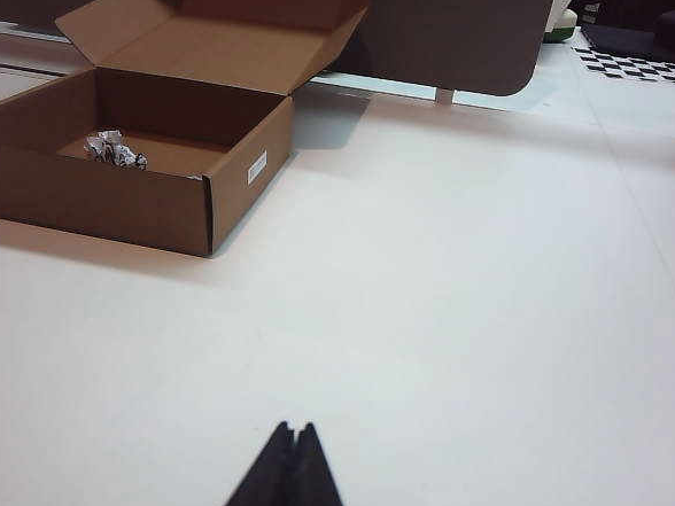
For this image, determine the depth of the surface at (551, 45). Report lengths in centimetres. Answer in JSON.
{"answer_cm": 103.4}
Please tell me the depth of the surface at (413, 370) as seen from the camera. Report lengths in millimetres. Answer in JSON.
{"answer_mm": 295}
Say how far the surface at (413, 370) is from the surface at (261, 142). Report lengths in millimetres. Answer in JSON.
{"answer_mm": 222}
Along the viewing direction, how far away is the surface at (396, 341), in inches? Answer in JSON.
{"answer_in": 12.3}
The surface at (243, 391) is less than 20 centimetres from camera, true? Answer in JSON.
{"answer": false}
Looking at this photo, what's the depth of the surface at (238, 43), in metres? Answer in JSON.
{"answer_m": 0.574}
